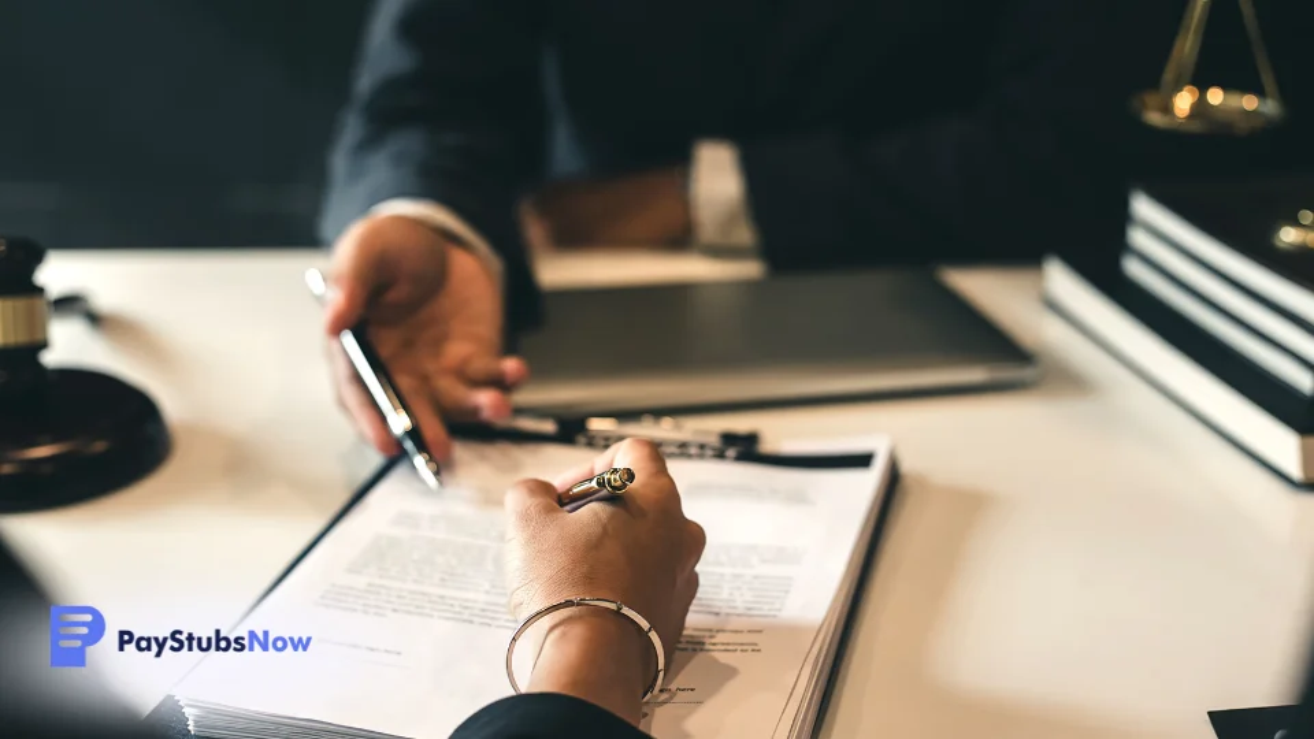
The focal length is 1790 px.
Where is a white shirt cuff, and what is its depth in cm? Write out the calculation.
Pixel: (445, 226)
Endpoints: (385, 200), (501, 262)
Size in pixels = sqrt((501 - 385)**2 + (262 - 200)**2) = 132 px
Physical size ~ 7.3 cm
Depth = focal length * physical size / size in pixels = 1790 * 7.3 / 132 = 99.0 cm
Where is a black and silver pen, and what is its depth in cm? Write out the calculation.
Pixel: (382, 389)
Endpoints: (311, 268), (440, 487)
Size in pixels = sqrt((440 - 311)**2 + (487 - 268)**2) = 254 px
Physical size ~ 11.9 cm
Depth = focal length * physical size / size in pixels = 1790 * 11.9 / 254 = 83.9 cm
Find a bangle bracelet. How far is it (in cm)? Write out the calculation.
Pixel: (594, 604)
Endpoints: (516, 630), (660, 639)
Size in pixels = sqrt((660 - 516)**2 + (639 - 630)**2) = 144 px
Physical size ~ 5.4 cm
Depth = focal length * physical size / size in pixels = 1790 * 5.4 / 144 = 67.1 cm
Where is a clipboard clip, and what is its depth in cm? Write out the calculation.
Pixel: (639, 429)
Endpoints: (497, 423), (757, 445)
Size in pixels = sqrt((757 - 497)**2 + (445 - 423)**2) = 261 px
Physical size ~ 12.5 cm
Depth = focal length * physical size / size in pixels = 1790 * 12.5 / 261 = 85.7 cm
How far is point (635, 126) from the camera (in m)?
1.318
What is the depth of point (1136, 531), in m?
0.803
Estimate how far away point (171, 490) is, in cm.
82.9
